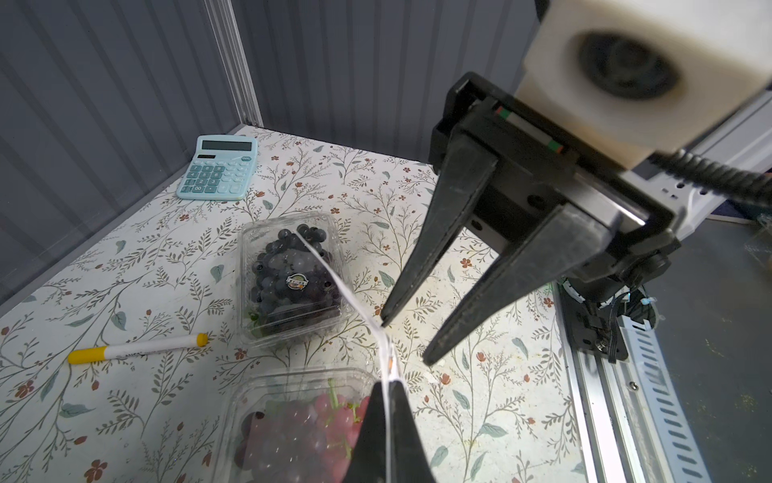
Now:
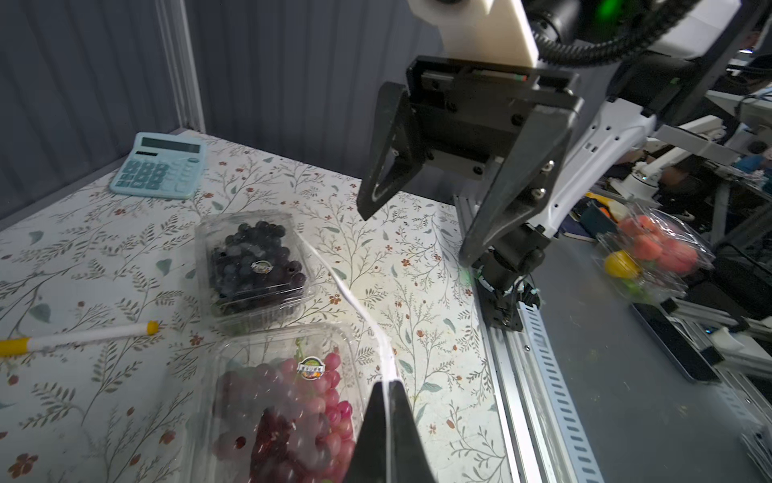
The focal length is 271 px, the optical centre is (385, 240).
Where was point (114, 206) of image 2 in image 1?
[180, 212]
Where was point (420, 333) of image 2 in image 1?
[481, 357]
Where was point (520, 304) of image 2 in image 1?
[624, 320]
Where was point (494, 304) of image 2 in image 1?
[584, 321]
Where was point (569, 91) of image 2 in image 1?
moved
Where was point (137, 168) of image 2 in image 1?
[198, 172]
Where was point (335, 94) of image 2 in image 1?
[384, 65]
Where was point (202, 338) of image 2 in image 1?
[246, 352]
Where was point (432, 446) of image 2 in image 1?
out of view
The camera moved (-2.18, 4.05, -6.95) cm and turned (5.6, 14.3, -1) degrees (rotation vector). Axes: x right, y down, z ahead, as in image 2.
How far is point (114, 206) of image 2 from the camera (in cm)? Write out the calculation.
In image 1: (180, 212)
Lens distortion: small
With the camera's turn undone = (180, 212) rotated by (-5.6, -14.3, 1) degrees = (48, 229)
Disparity in x = 48 - 114 = -66 px
Pixels from centre = 48 - 385 = -337 px
Depth = (focal length · move right - pixels from centre · move ahead) / disparity = (271 · (-2.18) - (-337) · (-6.95)) / (-66) = (-590.78 - 2342.15) / (-66) = -2932.93 / (-66) = 44.4 cm
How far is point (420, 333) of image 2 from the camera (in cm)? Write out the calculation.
In image 1: (481, 357)
Lens distortion: small, but non-square pixels can throw off triangulation
Depth ≈ 42.4 cm
